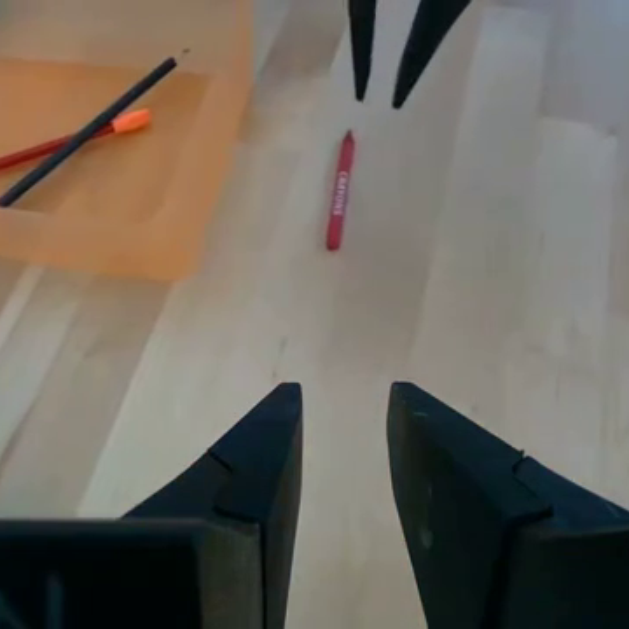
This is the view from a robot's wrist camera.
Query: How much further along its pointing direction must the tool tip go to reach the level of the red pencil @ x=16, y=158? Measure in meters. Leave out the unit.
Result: 0.292
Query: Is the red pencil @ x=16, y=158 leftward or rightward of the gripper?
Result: left
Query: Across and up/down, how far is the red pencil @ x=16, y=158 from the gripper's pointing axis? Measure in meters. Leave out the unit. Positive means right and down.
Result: [-0.196, -0.029]
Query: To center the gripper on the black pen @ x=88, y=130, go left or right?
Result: left
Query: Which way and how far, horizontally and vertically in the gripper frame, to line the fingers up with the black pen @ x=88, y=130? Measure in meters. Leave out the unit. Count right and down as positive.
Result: [-0.148, -0.047]
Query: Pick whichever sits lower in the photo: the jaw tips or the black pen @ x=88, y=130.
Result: the jaw tips
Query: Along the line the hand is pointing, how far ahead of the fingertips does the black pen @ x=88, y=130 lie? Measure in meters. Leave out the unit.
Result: 0.299
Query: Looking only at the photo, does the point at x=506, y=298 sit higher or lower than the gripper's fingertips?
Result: higher
